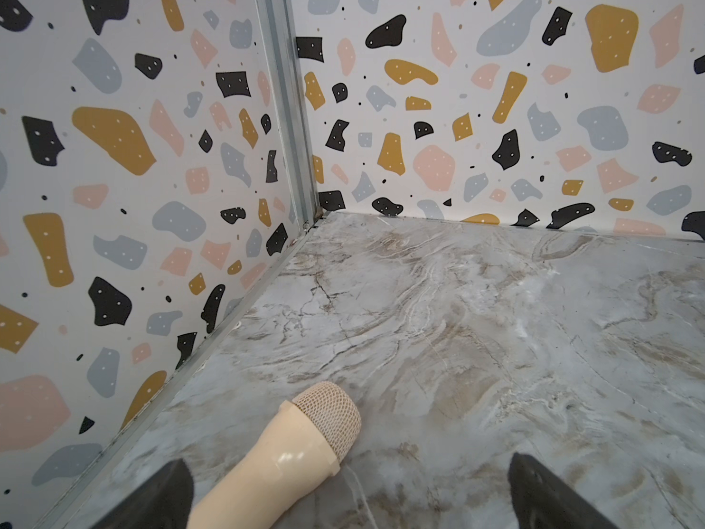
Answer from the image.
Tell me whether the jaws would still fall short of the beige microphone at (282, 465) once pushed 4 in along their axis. no
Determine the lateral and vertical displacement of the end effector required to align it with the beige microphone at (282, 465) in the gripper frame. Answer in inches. Shift 1.5 in left and 2.5 in down.
